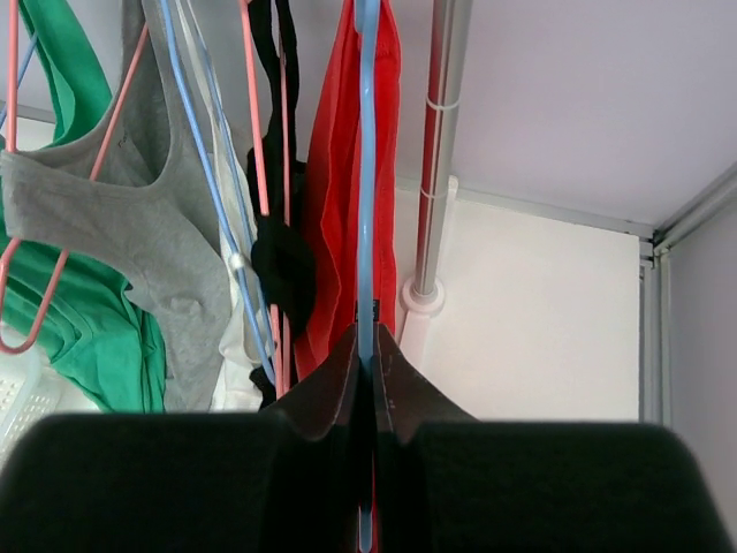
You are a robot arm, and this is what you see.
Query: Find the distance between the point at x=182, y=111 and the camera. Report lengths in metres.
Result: 0.409 metres.
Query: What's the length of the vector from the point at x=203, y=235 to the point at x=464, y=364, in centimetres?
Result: 34.4 centimetres.
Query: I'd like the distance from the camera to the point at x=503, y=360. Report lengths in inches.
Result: 22.3 inches.
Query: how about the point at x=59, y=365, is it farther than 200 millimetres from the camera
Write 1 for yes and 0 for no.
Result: 1
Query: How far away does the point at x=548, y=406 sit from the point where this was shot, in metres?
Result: 0.542 metres.
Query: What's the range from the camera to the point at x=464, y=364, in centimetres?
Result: 56.3 centimetres.
